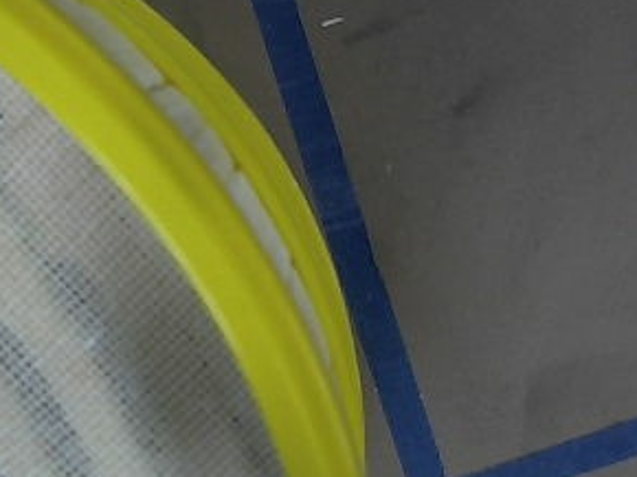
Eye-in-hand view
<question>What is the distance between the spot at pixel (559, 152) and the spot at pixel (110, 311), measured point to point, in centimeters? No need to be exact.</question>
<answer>Around 13cm.</answer>
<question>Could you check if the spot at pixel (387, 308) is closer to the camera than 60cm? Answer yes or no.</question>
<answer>Yes</answer>
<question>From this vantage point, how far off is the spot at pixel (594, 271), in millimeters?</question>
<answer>Estimated at 259mm.</answer>
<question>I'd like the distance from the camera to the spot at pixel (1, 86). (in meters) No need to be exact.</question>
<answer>Its depth is about 0.15m.</answer>
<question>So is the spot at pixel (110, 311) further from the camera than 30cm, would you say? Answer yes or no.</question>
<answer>No</answer>
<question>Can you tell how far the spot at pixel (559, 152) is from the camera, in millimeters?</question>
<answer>253mm from the camera.</answer>
